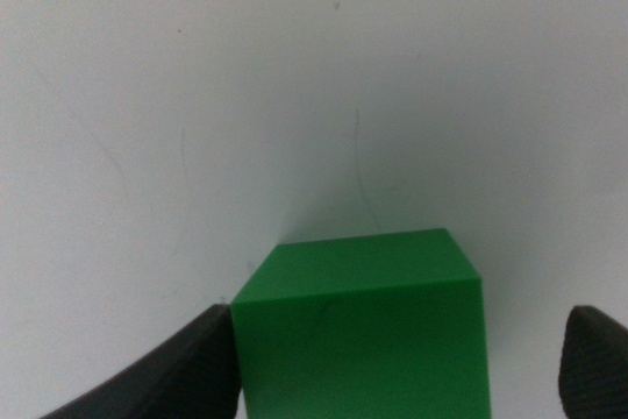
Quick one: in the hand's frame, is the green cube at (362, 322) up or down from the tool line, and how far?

0.6 in up in the wrist view.

